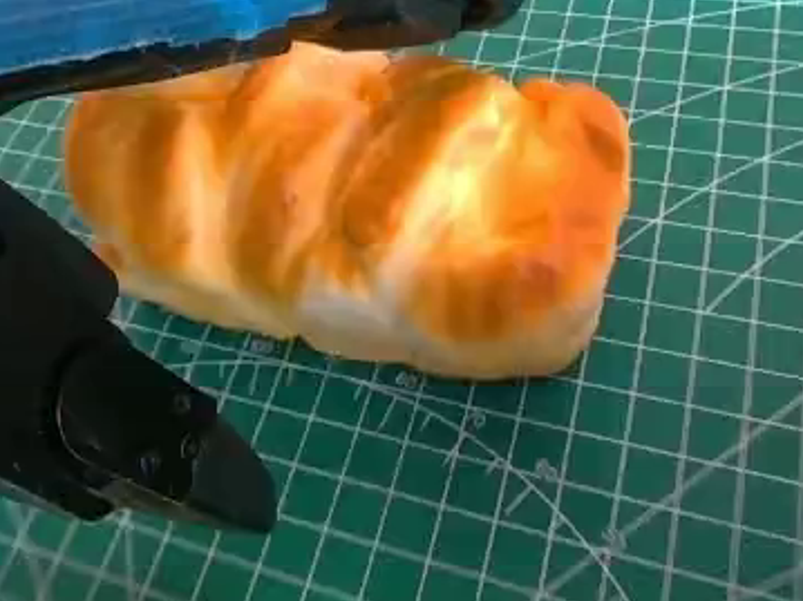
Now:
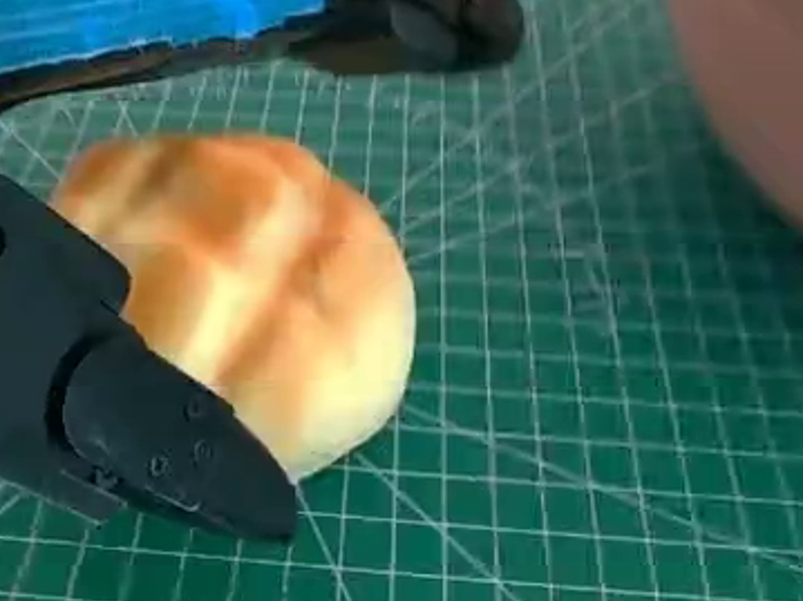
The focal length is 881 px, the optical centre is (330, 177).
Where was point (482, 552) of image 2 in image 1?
out of view
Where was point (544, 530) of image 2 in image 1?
out of view
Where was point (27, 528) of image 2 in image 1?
out of view
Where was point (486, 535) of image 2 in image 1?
out of view
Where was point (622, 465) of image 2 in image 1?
out of view
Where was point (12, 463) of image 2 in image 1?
on the gripper
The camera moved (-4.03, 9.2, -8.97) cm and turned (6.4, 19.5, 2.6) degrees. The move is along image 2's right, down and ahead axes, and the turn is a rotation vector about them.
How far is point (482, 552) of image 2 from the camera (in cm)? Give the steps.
In image 1: out of view, so can't triangulate
Depth by eye ~ 16.3 cm
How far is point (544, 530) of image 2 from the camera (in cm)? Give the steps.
In image 1: out of view, so can't triangulate
Depth by eye ~ 16.6 cm
